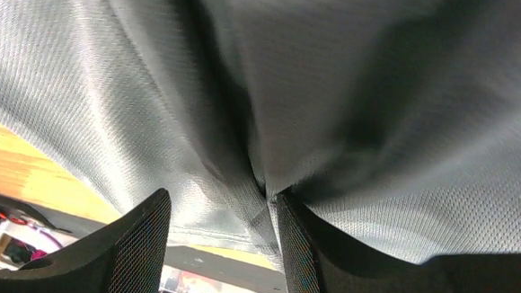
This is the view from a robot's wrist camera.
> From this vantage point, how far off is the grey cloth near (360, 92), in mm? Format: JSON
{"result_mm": 98}
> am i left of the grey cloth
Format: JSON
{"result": true}
